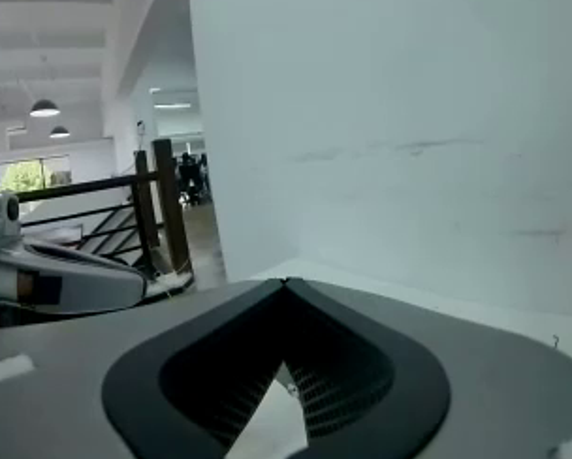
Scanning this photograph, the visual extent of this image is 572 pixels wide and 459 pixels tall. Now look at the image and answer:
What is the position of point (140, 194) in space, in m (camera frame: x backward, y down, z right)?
(-2.241, -0.244, -1.221)

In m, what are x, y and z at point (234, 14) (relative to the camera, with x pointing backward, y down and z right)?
(-0.749, -0.697, -0.180)

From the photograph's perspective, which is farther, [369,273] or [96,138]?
[96,138]

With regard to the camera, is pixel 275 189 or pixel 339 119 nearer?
pixel 339 119

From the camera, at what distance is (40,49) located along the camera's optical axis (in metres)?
3.030

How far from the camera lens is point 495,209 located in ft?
1.287

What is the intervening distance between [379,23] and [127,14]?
265.1 cm

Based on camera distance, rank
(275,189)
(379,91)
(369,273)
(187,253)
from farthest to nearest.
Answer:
(187,253)
(275,189)
(369,273)
(379,91)

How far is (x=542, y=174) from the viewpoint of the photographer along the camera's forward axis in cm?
32.0

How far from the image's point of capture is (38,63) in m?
3.419

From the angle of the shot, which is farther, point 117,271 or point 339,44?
point 339,44

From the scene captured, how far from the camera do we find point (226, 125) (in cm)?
97.3

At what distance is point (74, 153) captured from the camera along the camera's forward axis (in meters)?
4.397

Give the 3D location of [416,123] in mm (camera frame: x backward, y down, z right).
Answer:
(-443, -176, 231)

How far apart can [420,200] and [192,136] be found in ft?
14.000

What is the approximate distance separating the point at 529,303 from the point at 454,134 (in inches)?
12.06

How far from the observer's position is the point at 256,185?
3.004 ft

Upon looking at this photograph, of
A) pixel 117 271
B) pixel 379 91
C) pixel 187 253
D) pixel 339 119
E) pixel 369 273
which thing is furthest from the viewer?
pixel 187 253

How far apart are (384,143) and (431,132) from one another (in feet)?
0.325

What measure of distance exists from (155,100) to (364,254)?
4186 millimetres

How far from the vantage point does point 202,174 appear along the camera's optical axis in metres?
4.408

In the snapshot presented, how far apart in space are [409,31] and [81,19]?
492.0 cm

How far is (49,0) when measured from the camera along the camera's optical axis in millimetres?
2194
